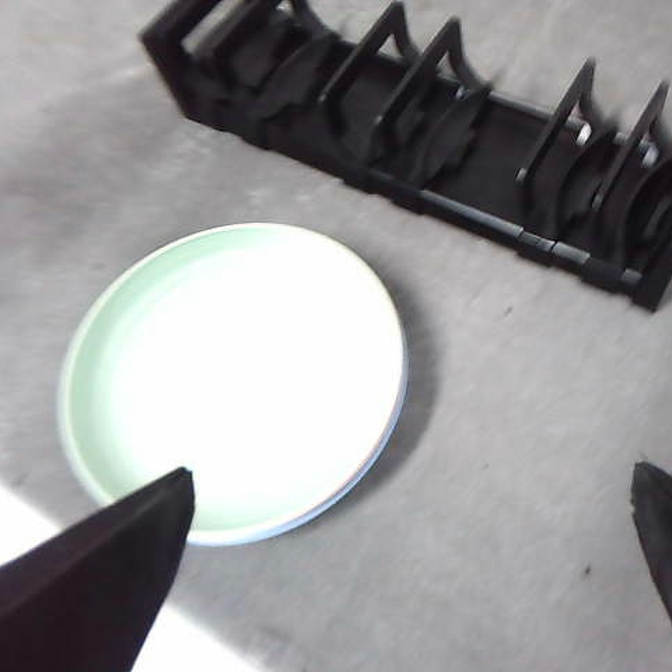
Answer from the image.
Query: Could you estimate how far the pale green plate seen at <238, 360> is from the fingertips of the gripper? Measure in centimetres.
Result: 30.7 cm from the fingertips.
Query: In end-effector terms, how much left/right and up/down until the tool tip points at the black plate rack seen at <595, 202>? Measure in centimetres.
Result: The offset is 10.3 cm to the right and 1.2 cm up.
Query: what's the forward distance to the black plate rack seen at <595, 202> from the fingertips along the gripper's pointing direction
Measure in centimetres.
Result: 25.5 cm in the pointing direction.
